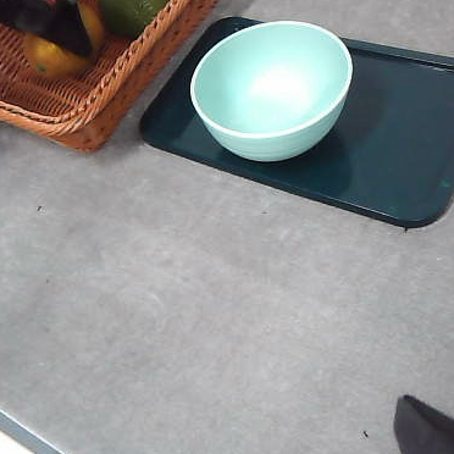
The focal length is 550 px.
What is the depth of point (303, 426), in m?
0.34
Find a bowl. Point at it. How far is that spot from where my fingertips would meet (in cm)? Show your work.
Where the fingertips would meet: pixel (197, 415), depth ≈ 12.3 cm
Bowl: pixel (271, 89), depth ≈ 46.7 cm
Ahead = object depth - fingertip depth = 46.7 - 12.3 = 34.4 cm
Right of the fingertips ≈ 6.6 cm
Down from the fingertips ≈ -19.4 cm
Total distance = √(ahead² + right² + down²) = √(34.4² + 6.6² + (-19.4)²) = 40.0 cm
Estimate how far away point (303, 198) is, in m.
0.43
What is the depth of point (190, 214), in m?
0.45
